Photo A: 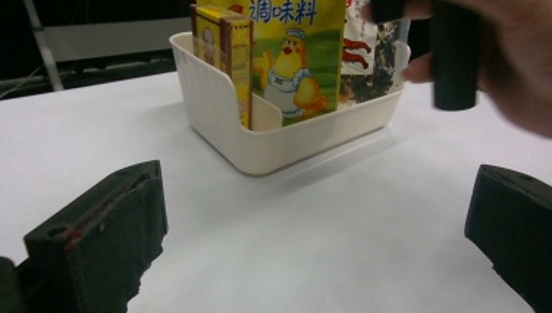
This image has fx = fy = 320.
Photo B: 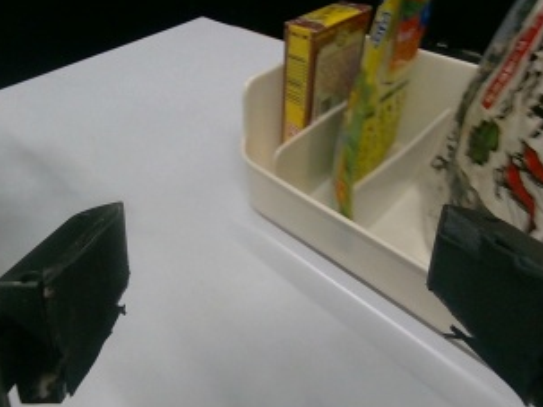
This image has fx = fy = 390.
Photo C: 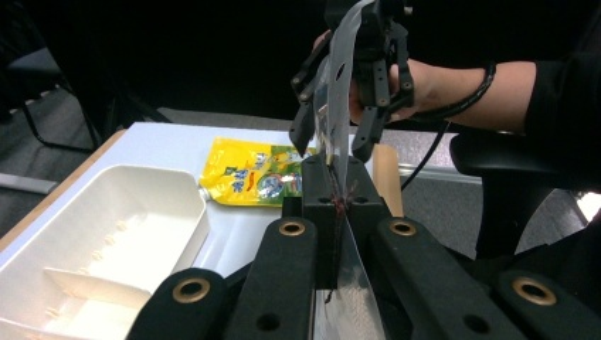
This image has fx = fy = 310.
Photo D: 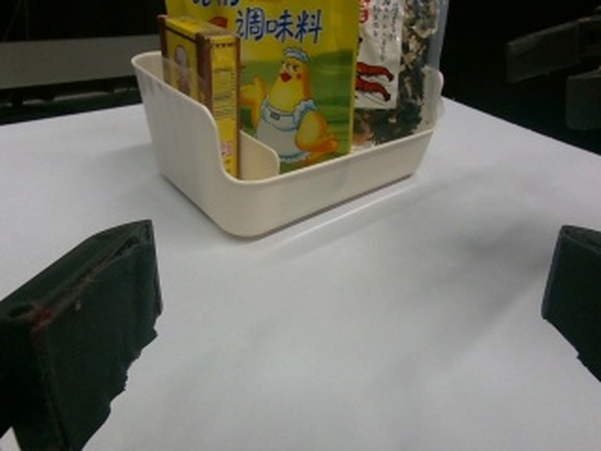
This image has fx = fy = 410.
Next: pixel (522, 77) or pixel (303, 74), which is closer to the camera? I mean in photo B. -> pixel (522, 77)
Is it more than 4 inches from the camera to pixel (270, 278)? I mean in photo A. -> Yes
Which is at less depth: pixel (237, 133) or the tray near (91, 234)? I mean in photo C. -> tray near (91, 234)
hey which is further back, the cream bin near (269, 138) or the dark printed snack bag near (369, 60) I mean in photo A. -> dark printed snack bag
